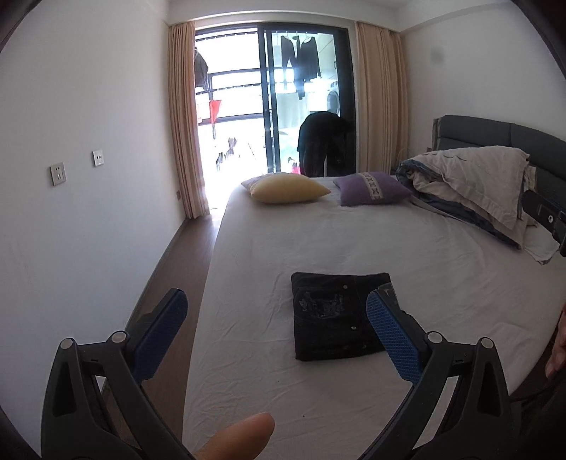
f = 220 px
Who's farther from the camera here, the spot at pixel 238,75 or the spot at pixel 427,274?
A: the spot at pixel 427,274 B: the spot at pixel 238,75

B: the spot at pixel 238,75

How far away does the spot at pixel 348,56 sit from the point where this was shot?
A: 2.22 m B: 1.50 m C: 3.31 m D: 1.01 m

A: 2.22 m

Need the closer of the spot at pixel 427,166 and the spot at pixel 190,115 to the camera.
A: the spot at pixel 190,115 B: the spot at pixel 427,166

B: the spot at pixel 427,166

What is the depth value of the spot at pixel 363,267?
A: 0.11 m B: 0.67 m C: 0.36 m D: 0.20 m

B: 0.67 m

Tell me how far into the scene the spot at pixel 385,78 sits, measured from the camera.
A: 1.58 m B: 2.21 m

B: 2.21 m

How distant is the spot at pixel 385,78 from the spot at pixel 363,267?
A: 2.93 m B: 5.13 m

A: 2.93 m

